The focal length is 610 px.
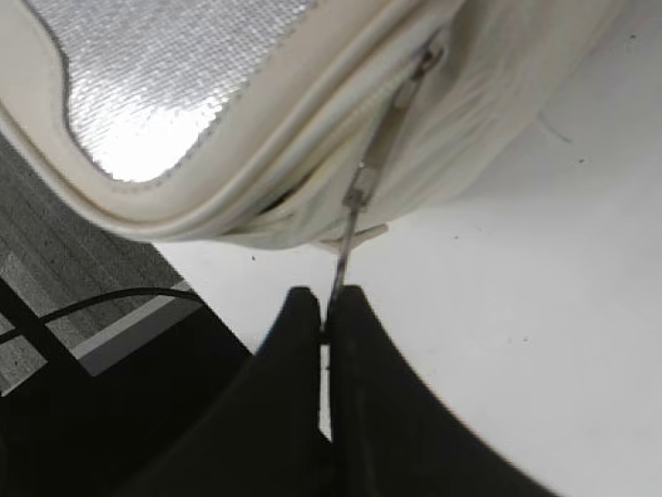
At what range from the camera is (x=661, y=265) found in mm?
193

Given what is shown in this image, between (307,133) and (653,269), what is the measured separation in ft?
0.430

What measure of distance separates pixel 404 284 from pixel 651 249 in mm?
83

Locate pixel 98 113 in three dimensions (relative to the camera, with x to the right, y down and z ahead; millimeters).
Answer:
(-53, -31, 140)

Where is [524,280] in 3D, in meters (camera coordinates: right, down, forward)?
(0.066, 0.011, 0.212)

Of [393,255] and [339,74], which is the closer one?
[339,74]

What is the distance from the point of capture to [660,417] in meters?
0.199

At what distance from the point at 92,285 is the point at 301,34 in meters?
1.325

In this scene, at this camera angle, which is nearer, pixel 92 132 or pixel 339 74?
pixel 339 74

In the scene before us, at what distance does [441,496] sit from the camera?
6.2 centimetres

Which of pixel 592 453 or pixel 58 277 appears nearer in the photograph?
pixel 592 453

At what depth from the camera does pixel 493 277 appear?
0.217 m

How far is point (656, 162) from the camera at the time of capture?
0.190m

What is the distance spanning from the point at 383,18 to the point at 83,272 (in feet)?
4.431

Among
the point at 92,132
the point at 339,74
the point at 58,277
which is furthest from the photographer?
the point at 58,277

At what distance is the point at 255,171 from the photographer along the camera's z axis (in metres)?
0.125

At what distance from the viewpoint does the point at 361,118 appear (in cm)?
12.2

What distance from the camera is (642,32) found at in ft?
0.613

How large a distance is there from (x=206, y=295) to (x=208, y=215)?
0.152 metres

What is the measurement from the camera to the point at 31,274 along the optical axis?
55.81 inches

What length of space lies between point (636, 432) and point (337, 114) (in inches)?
6.02

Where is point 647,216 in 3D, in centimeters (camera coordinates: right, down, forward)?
(9.9, -1.0, 19.3)

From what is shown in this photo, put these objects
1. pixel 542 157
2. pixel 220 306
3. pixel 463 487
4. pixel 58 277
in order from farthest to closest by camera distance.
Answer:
1. pixel 58 277
2. pixel 220 306
3. pixel 542 157
4. pixel 463 487
